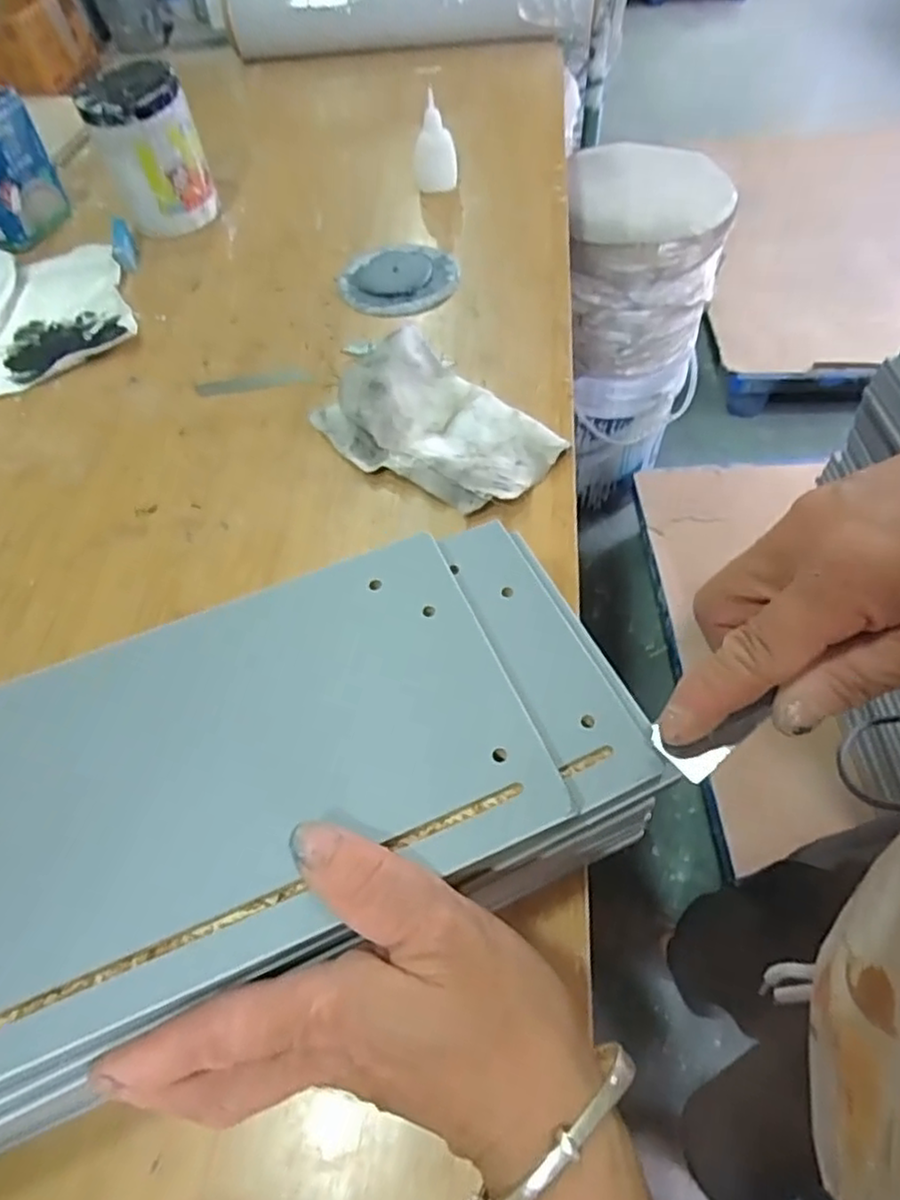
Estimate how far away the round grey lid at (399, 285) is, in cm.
65.1
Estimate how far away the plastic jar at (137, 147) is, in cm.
69.7
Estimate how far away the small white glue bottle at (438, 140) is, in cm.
70.6
